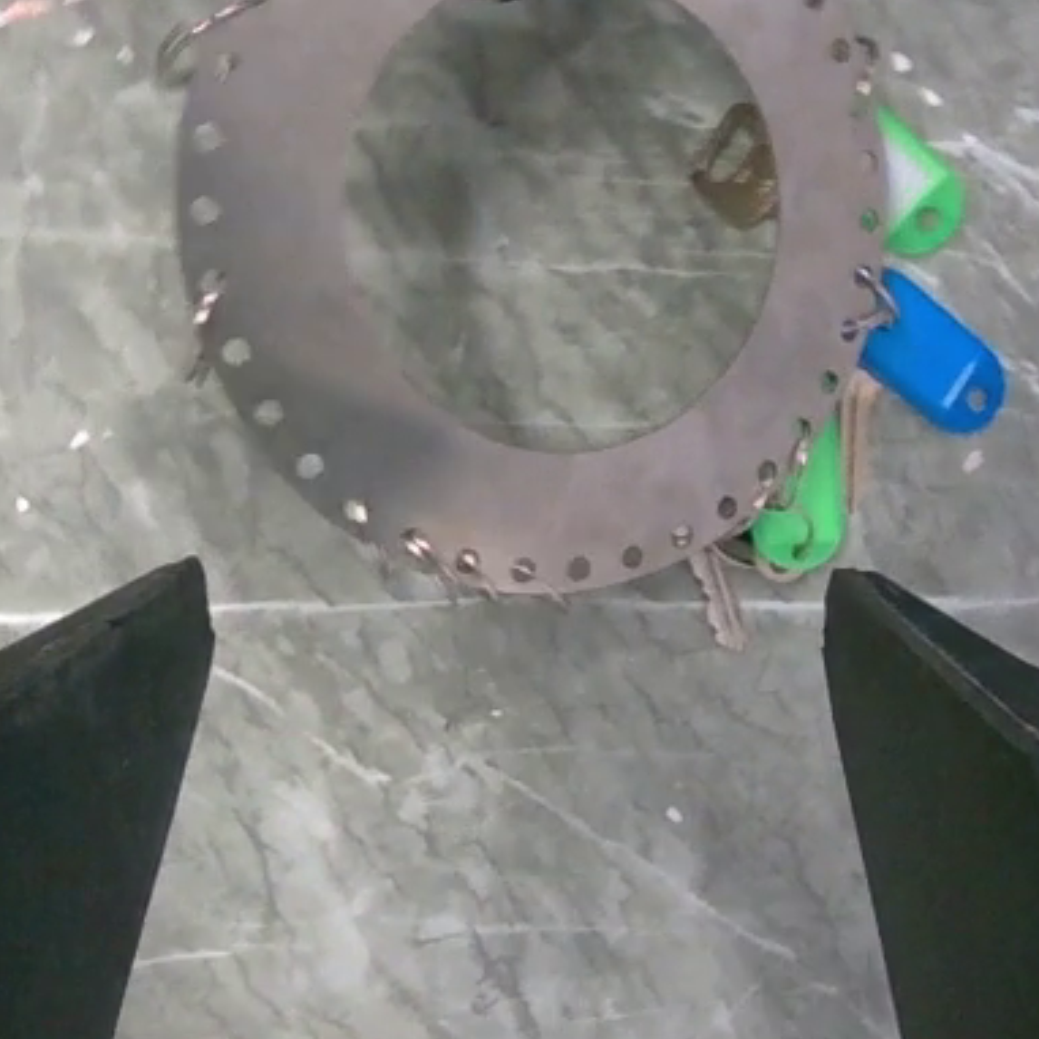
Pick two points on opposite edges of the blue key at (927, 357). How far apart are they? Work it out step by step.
Real size ≈ 2.1 cm
Edge pixels: (897, 393), (959, 321)
Size in the image = sqrt((959 - 897)^2 + (393 - 321)^2) = 95 px
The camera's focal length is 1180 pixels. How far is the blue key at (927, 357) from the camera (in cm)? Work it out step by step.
Distance from the camera = focal length * real size / size in the image = 1180 * 2.1 / 95 = 26.1 cm
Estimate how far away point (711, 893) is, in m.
0.27
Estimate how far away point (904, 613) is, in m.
0.12
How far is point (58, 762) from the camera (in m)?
0.11
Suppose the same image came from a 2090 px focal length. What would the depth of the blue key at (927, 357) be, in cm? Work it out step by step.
Distance from the camera = focal length * real size / size in the image = 2090 * 2.1 / 95 = 46.2 cm
